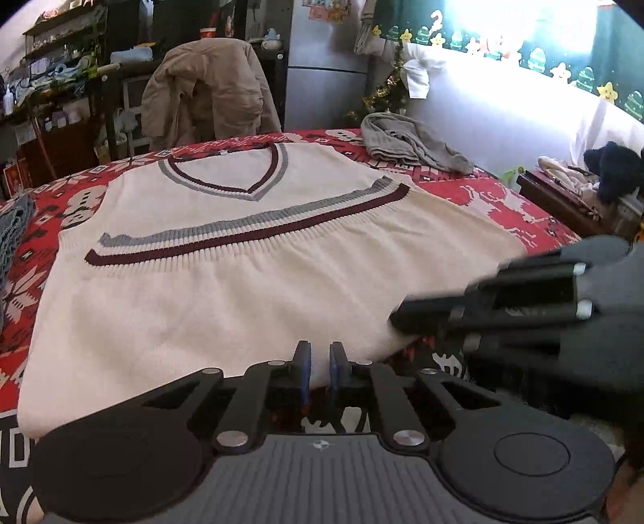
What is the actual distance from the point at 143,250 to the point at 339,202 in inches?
7.96

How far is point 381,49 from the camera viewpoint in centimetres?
120.9

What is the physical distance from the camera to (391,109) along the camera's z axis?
4.486 feet

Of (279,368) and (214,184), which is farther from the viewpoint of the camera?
(214,184)

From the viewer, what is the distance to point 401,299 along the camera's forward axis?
0.213 m

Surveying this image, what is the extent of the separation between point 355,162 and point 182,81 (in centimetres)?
88.4

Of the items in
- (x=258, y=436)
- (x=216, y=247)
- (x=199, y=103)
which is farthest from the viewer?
(x=199, y=103)

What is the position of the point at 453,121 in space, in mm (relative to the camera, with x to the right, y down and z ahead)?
(609, -747, 1159)

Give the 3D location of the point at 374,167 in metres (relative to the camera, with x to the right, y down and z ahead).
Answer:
(0.081, -0.178, 0.440)

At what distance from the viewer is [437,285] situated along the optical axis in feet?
0.749

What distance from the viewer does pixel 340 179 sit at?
0.370 metres

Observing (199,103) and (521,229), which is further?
(199,103)

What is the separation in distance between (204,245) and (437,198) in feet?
0.854

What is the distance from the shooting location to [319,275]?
0.223 m

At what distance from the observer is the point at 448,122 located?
1.183m

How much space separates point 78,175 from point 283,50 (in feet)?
4.418

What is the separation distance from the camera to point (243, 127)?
98.5cm

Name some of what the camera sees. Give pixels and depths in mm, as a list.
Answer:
- red patterned tablecloth (483,198): 405 mm
- cream V-neck knit vest (250,290): 204 mm
- tan jacket (209,89): 874 mm
- crumpled grey garment (407,145): 481 mm
